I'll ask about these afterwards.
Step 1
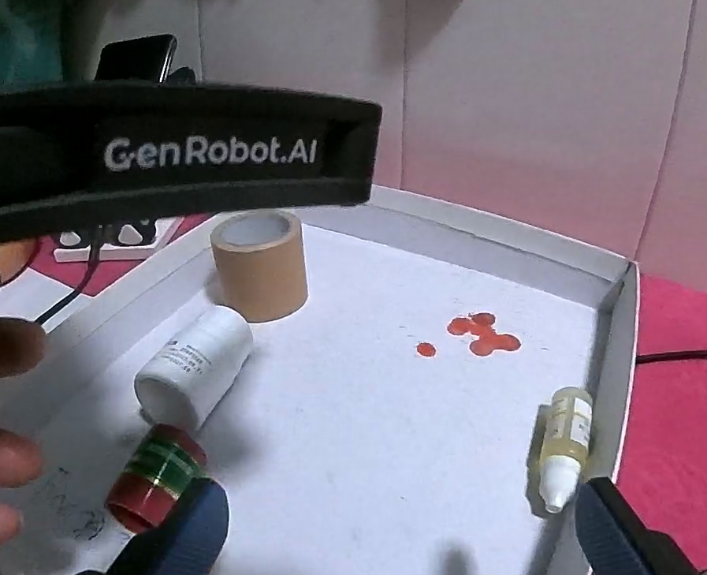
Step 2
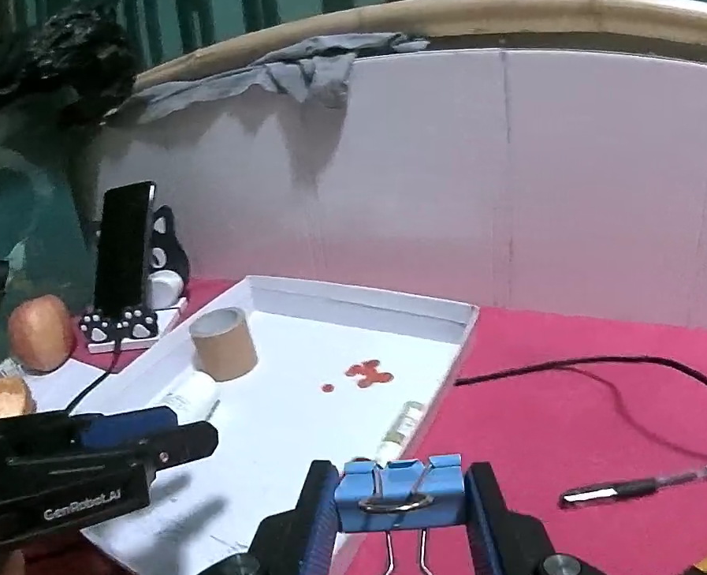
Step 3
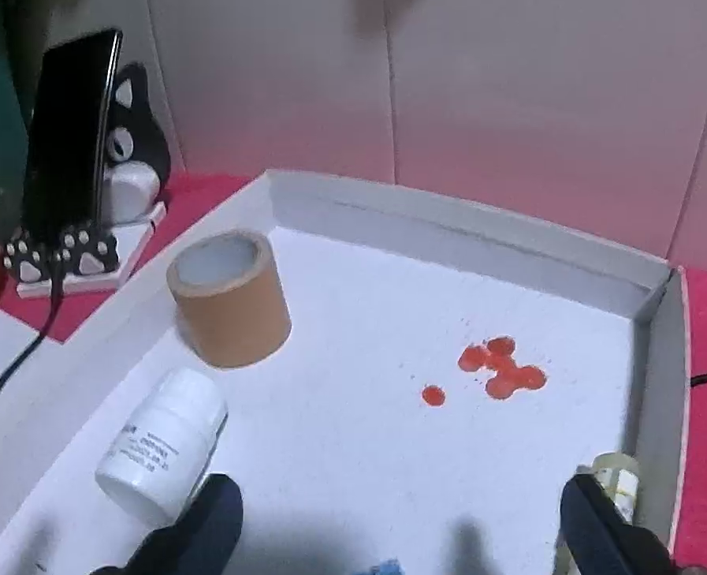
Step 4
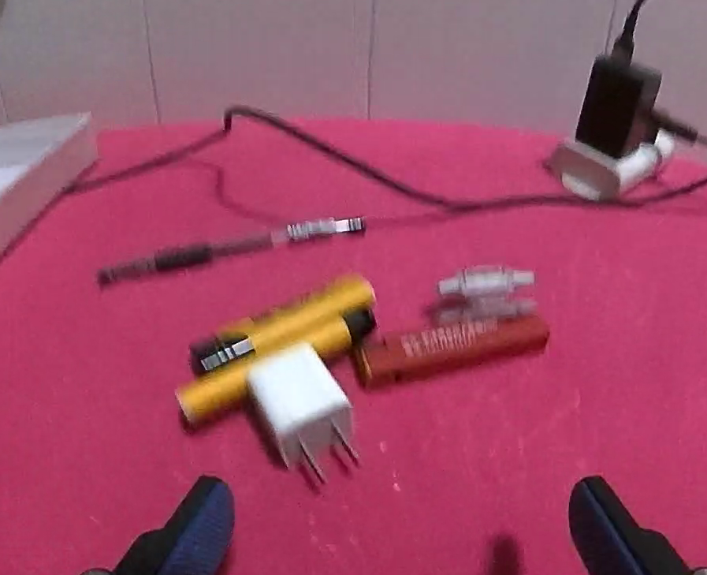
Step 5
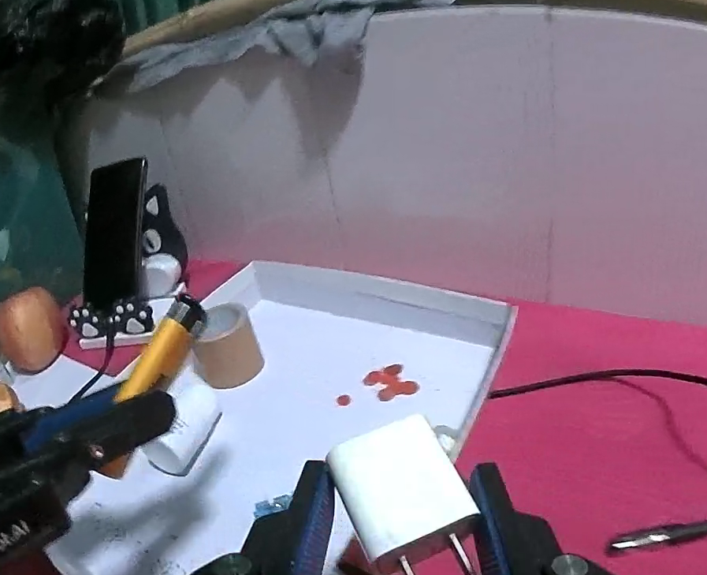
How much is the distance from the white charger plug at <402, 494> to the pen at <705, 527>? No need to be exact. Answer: 9 inches
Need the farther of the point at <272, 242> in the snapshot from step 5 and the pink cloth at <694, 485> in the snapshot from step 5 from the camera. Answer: The point at <272, 242> in the snapshot from step 5, it's more distant.
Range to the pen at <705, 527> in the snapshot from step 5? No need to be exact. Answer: Its depth is about 8 inches.
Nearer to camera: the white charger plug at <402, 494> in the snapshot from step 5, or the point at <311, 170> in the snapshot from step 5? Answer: It looks like the white charger plug at <402, 494> in the snapshot from step 5 is nearer.
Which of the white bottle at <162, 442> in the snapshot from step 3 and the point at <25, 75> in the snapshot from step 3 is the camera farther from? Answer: The point at <25, 75> in the snapshot from step 3 sits farther back.
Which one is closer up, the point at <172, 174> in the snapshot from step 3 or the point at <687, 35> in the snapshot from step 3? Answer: It looks like the point at <687, 35> in the snapshot from step 3 is nearer.
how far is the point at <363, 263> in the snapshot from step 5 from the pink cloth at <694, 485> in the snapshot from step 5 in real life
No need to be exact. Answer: Roughly 14 inches.
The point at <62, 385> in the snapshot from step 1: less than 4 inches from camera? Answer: no
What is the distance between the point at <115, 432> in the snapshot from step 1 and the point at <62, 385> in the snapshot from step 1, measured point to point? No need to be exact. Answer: It comes to 2 inches.
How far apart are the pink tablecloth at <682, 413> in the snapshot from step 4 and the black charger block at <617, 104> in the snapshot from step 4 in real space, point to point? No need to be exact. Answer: approx 8 inches
